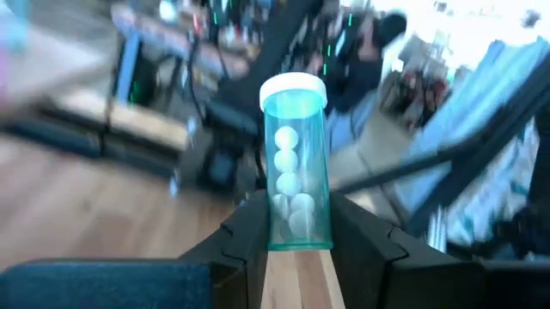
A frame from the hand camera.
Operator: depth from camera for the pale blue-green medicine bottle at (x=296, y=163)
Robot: 9.7 centimeters.
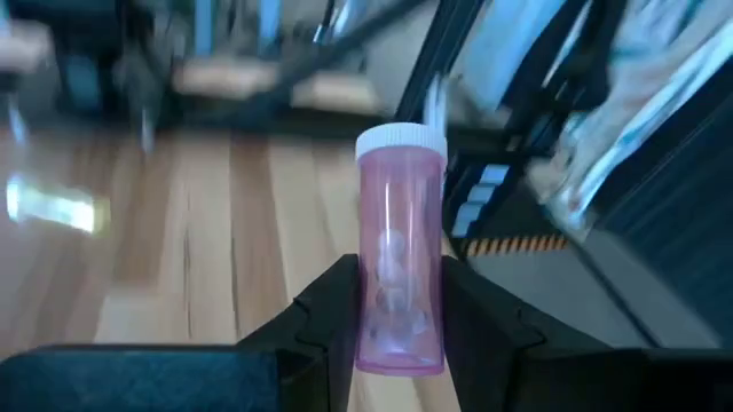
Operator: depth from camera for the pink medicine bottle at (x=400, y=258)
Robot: 9.6 centimeters.
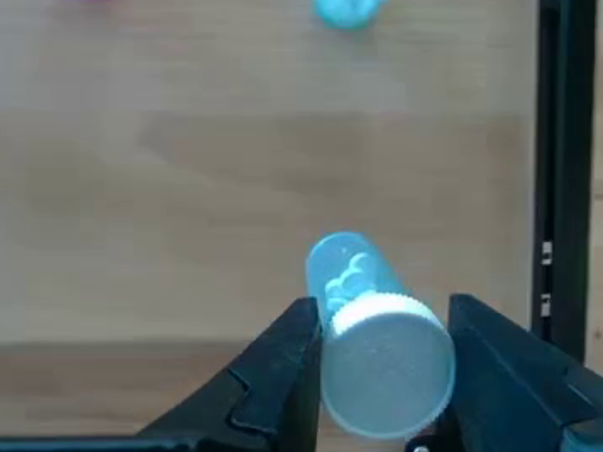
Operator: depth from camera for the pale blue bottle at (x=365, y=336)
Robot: 9.1 centimeters.
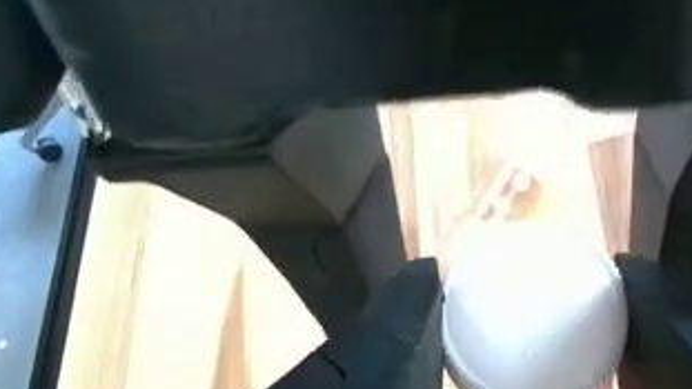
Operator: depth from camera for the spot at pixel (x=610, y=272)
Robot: 9.4 centimeters.
